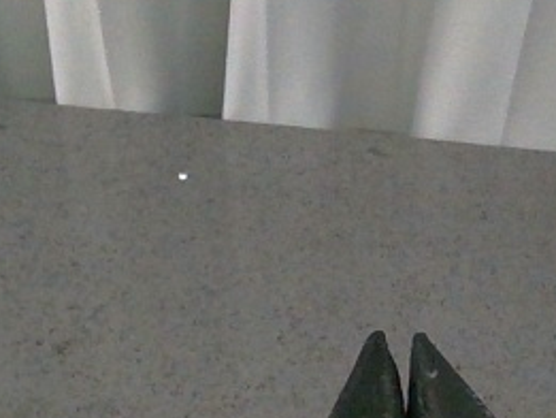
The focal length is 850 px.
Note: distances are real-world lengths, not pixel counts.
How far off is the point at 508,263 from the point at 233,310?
0.174m

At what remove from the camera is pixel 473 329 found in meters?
0.473

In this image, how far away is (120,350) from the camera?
452mm

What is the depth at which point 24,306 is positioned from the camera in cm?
47.9

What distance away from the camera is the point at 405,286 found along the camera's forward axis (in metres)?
0.501

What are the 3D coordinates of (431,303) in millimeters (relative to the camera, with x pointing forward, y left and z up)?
(489, -89, -54)

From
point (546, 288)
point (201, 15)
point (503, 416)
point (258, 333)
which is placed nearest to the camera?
point (503, 416)

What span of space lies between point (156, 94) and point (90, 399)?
306mm

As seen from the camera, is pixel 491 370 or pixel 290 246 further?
pixel 290 246

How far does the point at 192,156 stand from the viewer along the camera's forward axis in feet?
2.024

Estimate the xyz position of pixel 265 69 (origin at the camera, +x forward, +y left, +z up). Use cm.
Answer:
(62.1, 0.9, 10.2)

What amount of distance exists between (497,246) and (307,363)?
163 millimetres

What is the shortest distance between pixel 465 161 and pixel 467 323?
178mm

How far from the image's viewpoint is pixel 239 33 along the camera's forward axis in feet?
1.988

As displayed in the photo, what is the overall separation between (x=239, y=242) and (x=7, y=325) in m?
0.146

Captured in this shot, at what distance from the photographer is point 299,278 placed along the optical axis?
506 mm

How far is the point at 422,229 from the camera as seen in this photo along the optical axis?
55.1cm

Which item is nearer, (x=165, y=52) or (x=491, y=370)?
(x=491, y=370)

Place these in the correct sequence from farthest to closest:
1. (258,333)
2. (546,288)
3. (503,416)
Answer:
(546,288)
(258,333)
(503,416)

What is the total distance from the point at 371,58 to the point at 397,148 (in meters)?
0.070

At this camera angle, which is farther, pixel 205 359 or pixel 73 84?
pixel 73 84

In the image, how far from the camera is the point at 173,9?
2.070 feet

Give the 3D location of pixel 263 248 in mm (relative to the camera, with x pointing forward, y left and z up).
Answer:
(529, 9, -24)
